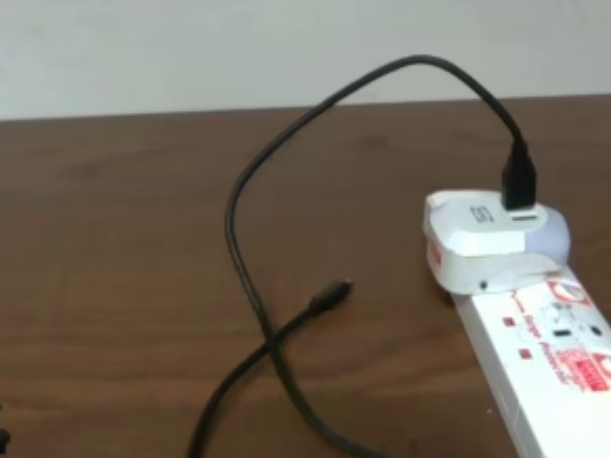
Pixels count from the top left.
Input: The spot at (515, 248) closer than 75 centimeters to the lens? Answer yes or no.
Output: yes
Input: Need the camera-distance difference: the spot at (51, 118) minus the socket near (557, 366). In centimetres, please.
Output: about 29.5 centimeters
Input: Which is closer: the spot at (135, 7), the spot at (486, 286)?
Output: the spot at (486, 286)
